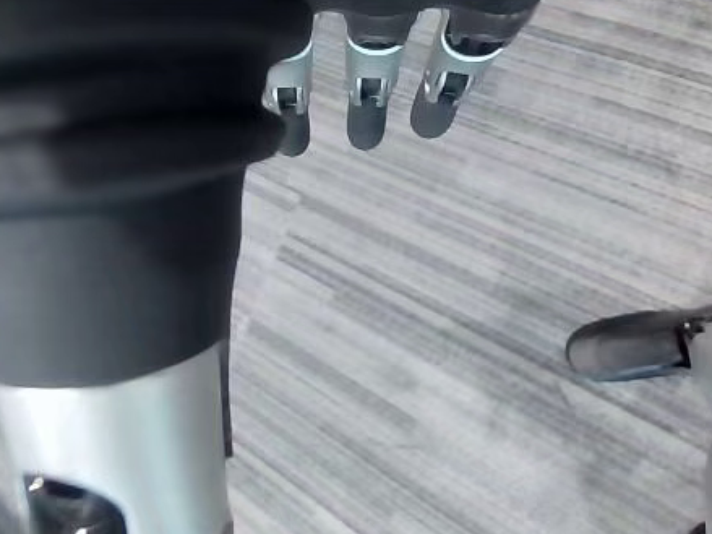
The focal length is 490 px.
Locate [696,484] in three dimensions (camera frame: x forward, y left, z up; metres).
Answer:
(0.563, -0.355, -0.228)

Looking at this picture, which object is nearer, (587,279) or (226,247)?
(226,247)

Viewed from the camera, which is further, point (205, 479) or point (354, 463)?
point (354, 463)

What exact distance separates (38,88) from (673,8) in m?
0.701

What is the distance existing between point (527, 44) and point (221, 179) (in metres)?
0.654

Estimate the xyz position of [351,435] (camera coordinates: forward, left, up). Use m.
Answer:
(0.677, 0.008, -0.228)

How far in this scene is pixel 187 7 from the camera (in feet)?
0.152

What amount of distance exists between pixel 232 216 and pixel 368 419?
2.109 feet

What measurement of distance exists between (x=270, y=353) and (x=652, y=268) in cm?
48.8

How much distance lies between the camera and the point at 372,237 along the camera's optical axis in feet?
2.204

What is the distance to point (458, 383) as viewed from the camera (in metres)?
0.633

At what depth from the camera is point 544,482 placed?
23.71 inches

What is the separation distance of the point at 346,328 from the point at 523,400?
23.2cm

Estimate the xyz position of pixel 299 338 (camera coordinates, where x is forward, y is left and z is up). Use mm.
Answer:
(707, 83, -103)

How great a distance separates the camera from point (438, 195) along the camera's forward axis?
2.114 ft

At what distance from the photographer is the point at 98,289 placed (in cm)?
5.0

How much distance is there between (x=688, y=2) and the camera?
1.859 feet

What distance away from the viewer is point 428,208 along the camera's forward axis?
64.8 cm

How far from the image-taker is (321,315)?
2.281 feet

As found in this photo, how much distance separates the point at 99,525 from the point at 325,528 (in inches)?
28.09

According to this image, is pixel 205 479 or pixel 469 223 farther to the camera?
pixel 469 223
